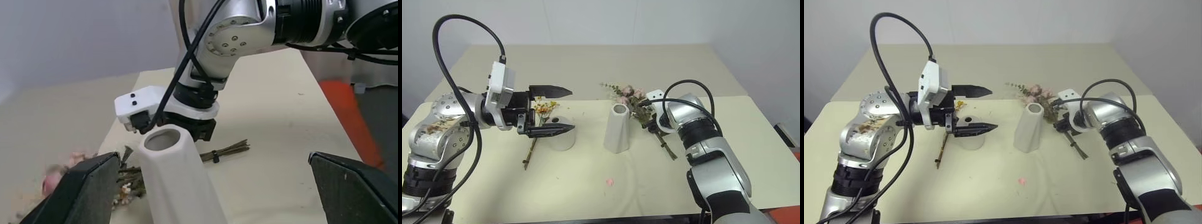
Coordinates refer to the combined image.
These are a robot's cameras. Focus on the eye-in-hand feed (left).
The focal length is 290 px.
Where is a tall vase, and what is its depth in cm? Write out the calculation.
Pixel: (185, 201)
Opposite edges: (151, 212), (215, 191)
Size in the image = sqrt((215 - 151)**2 + (212 - 191)**2) = 67 px
Actual size ~ 6.4 cm
Depth = focal length * actual size / size in the image = 290 * 6.4 / 67 = 27.7 cm
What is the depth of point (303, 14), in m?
0.27
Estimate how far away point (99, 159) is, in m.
0.09
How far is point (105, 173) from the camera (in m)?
0.09
